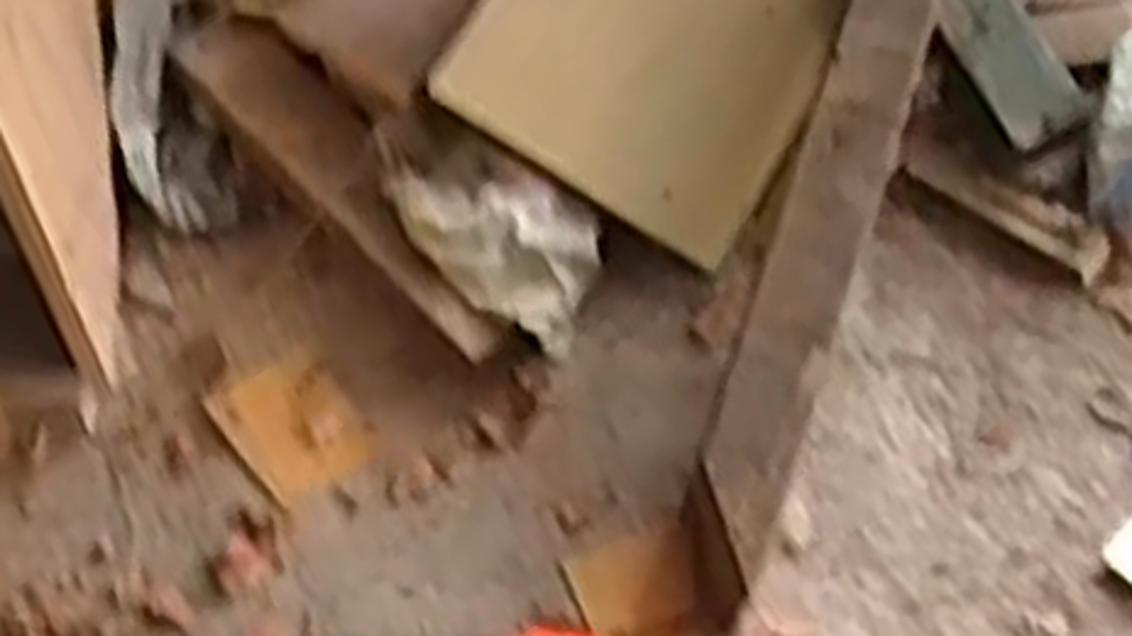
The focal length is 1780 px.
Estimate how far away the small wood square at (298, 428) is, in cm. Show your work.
Opposite edges: (245, 368), (336, 485)
Actual span ≈ 8.6 cm
Span in pixels = √((336 − 245)² + (485 − 368)²) = 148 px
Depth = focal length × actual span / span in pixels = 1780 × 8.6 / 148 = 103.4 cm
